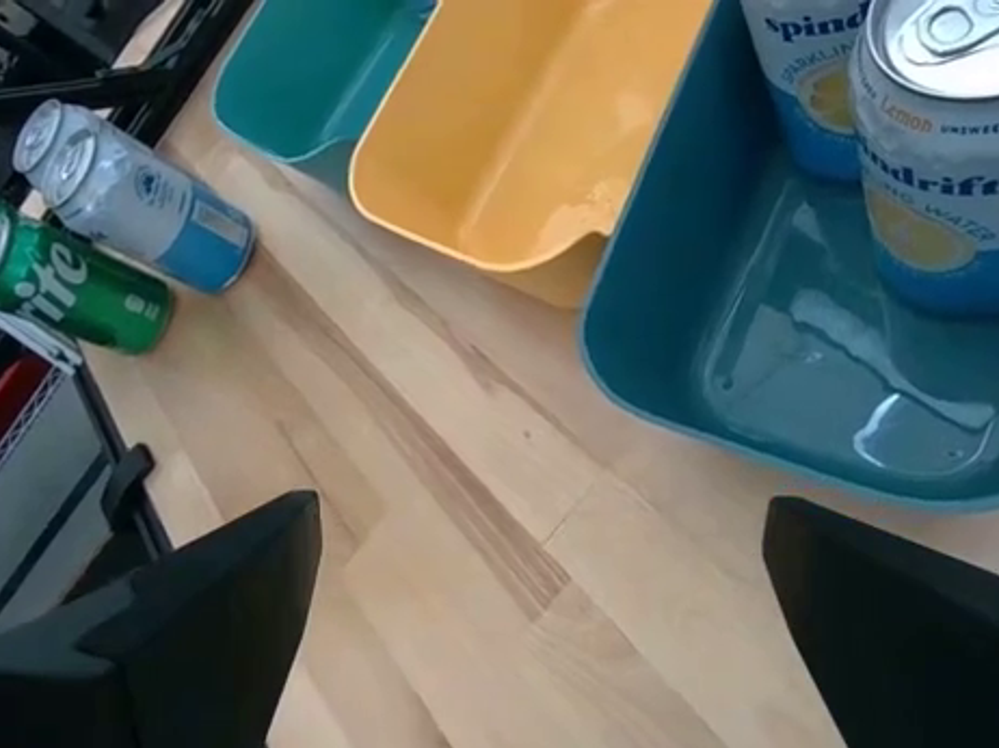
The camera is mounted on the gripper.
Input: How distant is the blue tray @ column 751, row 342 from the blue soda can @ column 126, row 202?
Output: 36 cm
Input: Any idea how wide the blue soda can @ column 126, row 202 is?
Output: 6 cm
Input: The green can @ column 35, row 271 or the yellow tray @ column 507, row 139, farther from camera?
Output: the green can
